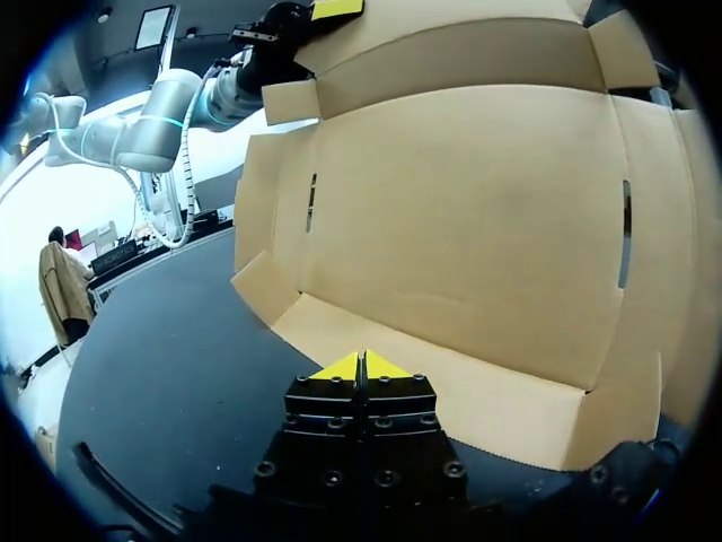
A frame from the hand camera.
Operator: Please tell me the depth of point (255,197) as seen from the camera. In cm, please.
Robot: 19.3 centimetres
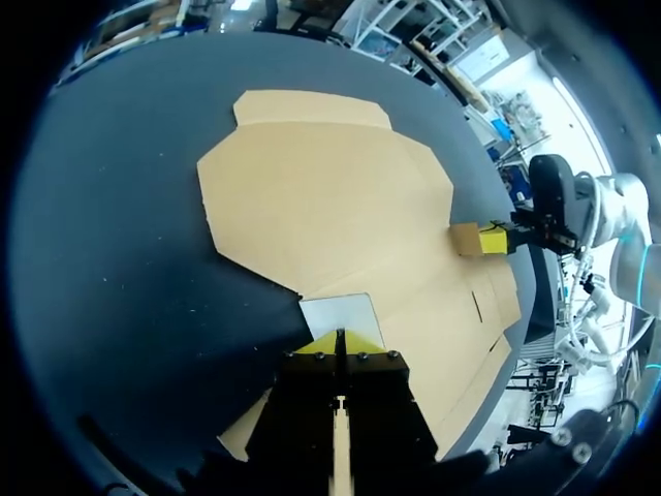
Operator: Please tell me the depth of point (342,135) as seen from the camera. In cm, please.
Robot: 18.9 centimetres
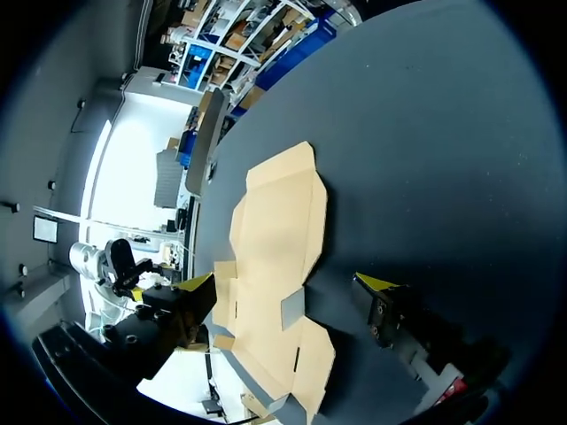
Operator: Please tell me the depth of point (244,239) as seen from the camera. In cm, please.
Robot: 34.2 centimetres
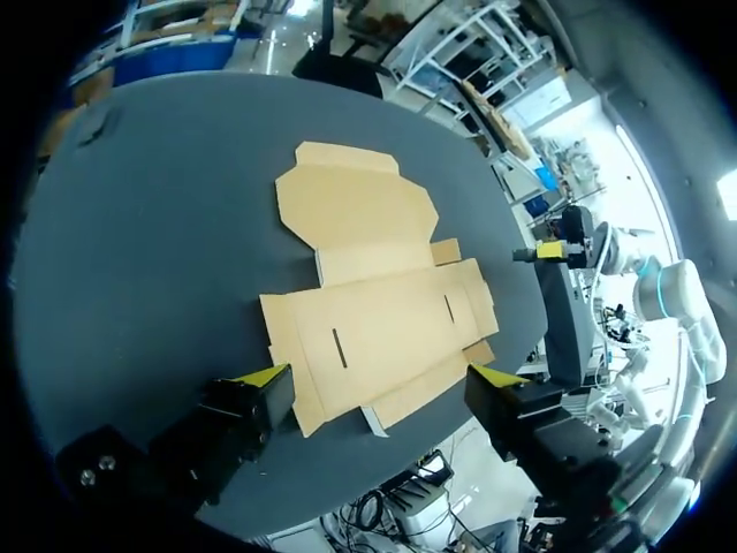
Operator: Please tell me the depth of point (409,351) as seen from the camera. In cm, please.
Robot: 30.7 centimetres
